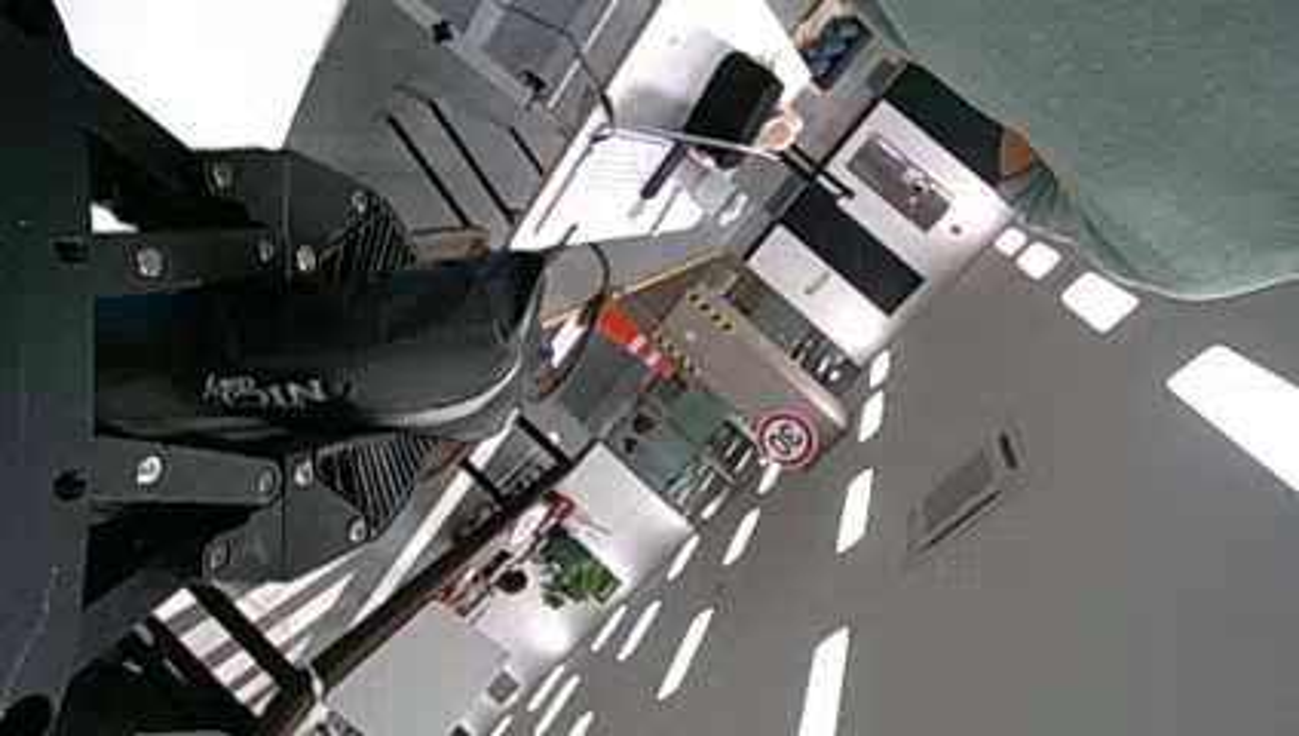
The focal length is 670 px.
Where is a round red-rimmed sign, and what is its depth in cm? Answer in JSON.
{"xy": [785, 433], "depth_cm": 498.9}
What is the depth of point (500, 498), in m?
2.423
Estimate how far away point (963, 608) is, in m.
3.195
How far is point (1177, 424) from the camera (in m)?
2.904
